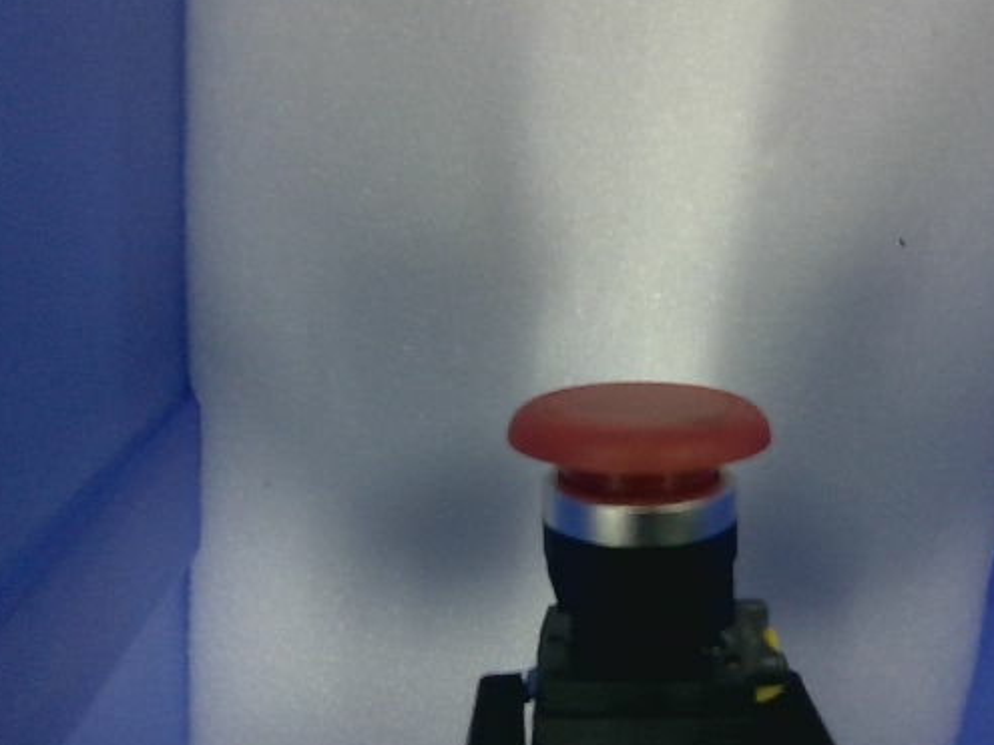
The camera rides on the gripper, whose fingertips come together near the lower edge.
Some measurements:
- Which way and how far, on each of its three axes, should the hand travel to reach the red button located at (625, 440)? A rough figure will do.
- Left 0 cm; up 5 cm; back 1 cm.
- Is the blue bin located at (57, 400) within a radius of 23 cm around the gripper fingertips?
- Yes.
